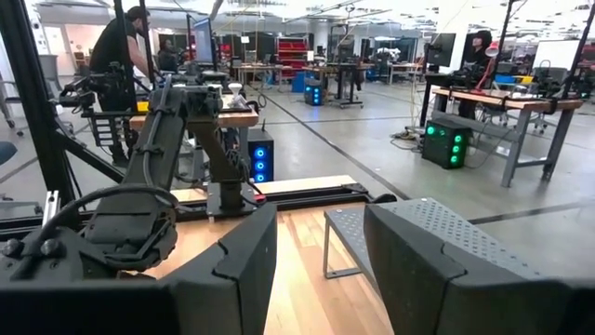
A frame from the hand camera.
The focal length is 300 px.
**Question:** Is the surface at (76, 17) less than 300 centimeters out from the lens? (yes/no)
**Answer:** No

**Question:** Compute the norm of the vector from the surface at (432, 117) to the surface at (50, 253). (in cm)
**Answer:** About 387.7 centimeters, straight-line.

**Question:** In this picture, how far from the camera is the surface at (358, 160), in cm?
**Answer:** The surface at (358, 160) sits about 350.1 centimeters away.

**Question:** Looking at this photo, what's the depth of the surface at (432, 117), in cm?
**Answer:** It's about 359.5 centimeters away.

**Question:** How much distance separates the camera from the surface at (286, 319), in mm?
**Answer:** Looks like 469 millimeters.

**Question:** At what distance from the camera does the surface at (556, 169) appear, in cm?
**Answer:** The surface at (556, 169) sits about 336.4 centimeters away.

